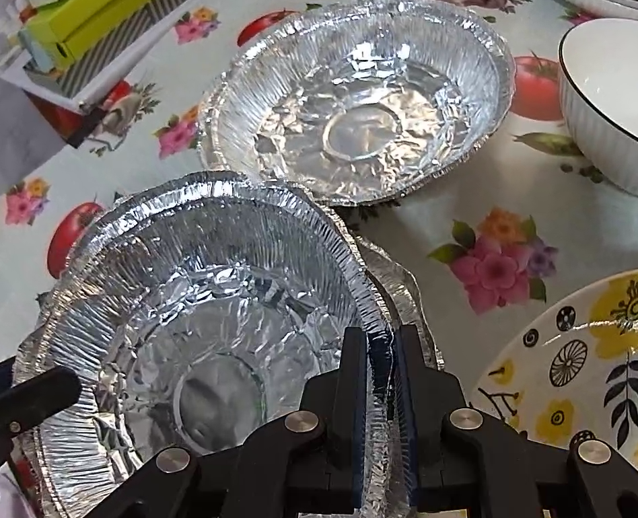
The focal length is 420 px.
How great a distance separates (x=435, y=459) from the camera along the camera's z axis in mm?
71

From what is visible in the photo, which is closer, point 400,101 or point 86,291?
point 86,291

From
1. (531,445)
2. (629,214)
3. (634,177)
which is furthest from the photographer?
(629,214)

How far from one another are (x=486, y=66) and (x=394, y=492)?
0.712 ft

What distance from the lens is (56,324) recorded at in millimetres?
170

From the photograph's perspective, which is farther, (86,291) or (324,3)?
(324,3)

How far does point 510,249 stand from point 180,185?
15.9 centimetres

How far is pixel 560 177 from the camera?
19.5cm

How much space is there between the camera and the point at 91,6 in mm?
378

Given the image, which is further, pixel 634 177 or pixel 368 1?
pixel 368 1

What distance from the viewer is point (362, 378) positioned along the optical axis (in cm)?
9.8

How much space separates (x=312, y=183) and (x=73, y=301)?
0.483 ft

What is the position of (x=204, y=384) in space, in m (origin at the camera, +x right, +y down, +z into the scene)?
(-0.055, 0.059, 0.185)

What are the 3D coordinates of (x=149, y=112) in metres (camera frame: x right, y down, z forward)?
(-0.156, -0.128, 0.335)

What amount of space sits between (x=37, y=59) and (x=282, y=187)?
0.604 metres

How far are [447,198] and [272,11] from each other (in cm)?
29.6

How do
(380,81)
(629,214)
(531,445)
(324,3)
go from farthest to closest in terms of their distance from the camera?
(324,3) → (380,81) → (629,214) → (531,445)

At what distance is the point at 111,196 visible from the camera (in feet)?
0.962

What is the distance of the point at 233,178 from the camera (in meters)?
0.173

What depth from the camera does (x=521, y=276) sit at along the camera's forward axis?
17.8 cm

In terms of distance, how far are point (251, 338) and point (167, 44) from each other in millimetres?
361

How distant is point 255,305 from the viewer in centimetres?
18.8

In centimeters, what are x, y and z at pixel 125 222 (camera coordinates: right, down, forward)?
(-9.3, -1.6, 18.2)
